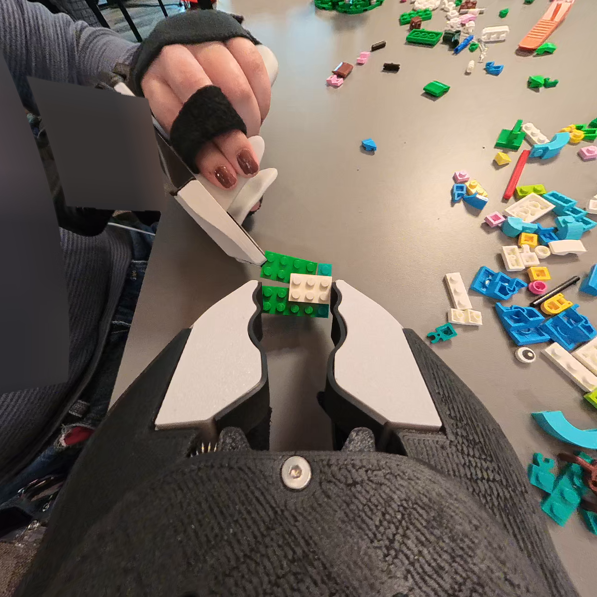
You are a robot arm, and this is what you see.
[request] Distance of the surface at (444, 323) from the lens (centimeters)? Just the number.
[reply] 14.8
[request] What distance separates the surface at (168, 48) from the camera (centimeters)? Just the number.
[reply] 13.7
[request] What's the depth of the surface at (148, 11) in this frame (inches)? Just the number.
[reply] 101.1
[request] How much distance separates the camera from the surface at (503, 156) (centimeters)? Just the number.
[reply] 18.3
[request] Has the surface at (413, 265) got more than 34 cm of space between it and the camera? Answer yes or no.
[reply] no
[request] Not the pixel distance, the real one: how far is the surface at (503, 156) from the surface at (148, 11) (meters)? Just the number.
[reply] 4.071
